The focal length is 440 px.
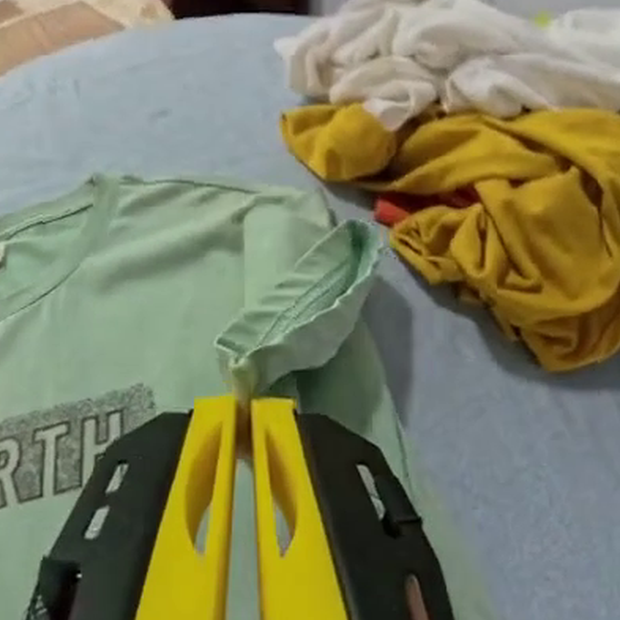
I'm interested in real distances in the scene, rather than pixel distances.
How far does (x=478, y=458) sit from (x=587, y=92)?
0.364m

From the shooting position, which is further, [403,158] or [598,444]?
[403,158]

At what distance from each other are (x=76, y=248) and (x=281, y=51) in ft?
1.365

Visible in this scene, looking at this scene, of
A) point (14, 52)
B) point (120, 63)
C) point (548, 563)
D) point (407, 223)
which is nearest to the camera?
point (548, 563)

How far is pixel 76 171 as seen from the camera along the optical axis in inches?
18.81

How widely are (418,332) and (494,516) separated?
0.557 feet

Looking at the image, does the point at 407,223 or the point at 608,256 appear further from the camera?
the point at 407,223

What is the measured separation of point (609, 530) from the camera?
0.310 m

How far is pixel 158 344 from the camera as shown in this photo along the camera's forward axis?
34.5cm

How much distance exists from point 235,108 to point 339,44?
161 mm

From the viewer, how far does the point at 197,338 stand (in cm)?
35.0

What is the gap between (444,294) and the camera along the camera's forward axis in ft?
1.407

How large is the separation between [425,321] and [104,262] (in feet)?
0.982

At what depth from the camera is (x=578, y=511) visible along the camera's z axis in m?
0.316

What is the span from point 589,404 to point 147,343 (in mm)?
411

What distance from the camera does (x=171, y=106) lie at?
57.8 cm

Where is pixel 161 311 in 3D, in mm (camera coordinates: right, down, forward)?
(-125, -2, 365)

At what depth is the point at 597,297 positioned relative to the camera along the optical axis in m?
0.344

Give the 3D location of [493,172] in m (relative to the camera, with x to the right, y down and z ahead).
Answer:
(0.161, -0.126, 0.379)

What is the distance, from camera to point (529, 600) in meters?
0.266

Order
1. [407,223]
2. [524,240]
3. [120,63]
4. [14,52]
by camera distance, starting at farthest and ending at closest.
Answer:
1. [14,52]
2. [120,63]
3. [407,223]
4. [524,240]

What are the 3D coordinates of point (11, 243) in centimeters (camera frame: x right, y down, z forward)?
(-30.1, -8.5, 39.7)

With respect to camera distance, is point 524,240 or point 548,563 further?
point 524,240
